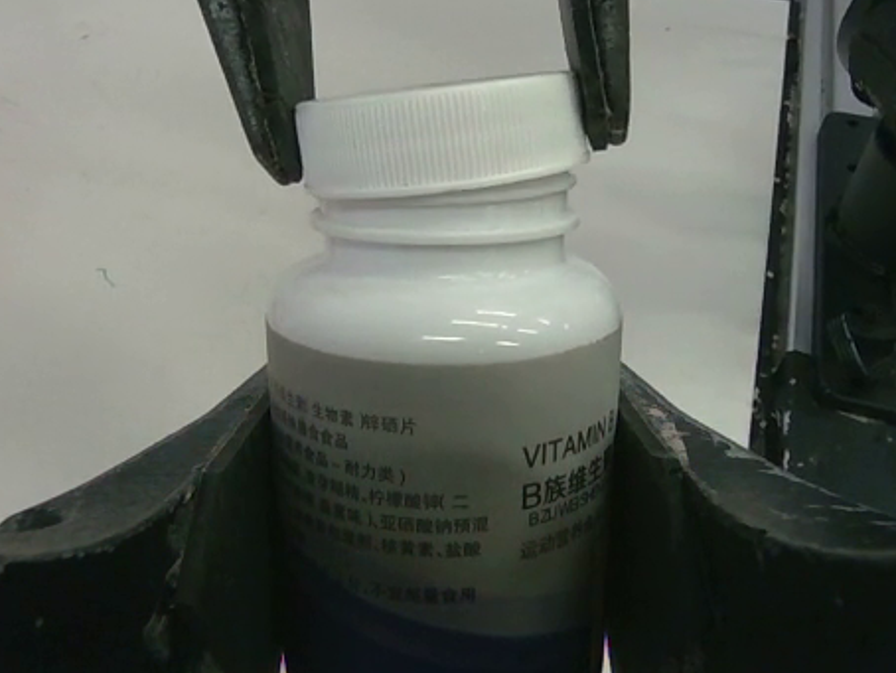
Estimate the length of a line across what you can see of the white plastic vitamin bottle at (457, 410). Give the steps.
Physical size ≈ 4.5 cm
Edge pixels: (273, 419), (616, 404)
Size in pixels = sqrt((616 - 273)^2 + (419 - 404)^2) = 343 px
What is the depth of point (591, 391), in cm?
9.5
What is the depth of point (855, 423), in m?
0.310
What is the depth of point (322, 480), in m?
0.094
